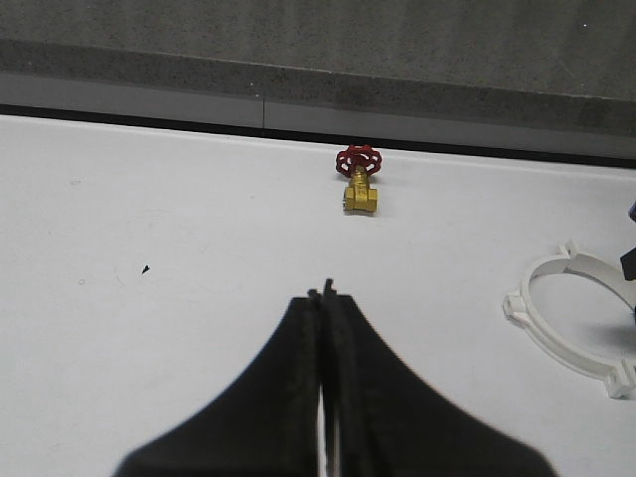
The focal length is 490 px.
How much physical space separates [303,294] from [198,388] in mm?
120

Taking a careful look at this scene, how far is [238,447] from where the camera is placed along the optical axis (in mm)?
60

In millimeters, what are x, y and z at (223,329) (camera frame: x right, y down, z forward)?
(-78, 92, 396)

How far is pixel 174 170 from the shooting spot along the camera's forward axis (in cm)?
54.5

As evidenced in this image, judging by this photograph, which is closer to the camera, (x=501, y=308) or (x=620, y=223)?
(x=501, y=308)

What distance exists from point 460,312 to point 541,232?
0.534 feet

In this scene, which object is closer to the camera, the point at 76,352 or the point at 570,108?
the point at 76,352

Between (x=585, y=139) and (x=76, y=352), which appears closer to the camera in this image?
(x=76, y=352)

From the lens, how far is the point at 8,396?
0.338 m

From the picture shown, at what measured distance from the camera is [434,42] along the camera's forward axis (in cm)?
64.0

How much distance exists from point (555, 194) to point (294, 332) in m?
0.559

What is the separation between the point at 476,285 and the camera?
18.12 inches

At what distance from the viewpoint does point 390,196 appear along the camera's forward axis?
0.549m

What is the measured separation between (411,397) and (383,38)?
0.618 metres

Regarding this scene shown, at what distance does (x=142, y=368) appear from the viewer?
36.4 centimetres

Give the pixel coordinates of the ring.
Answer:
(566, 352)

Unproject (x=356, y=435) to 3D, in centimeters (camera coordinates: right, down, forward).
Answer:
(0.5, 3.1, 7.0)

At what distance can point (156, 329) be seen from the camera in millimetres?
390
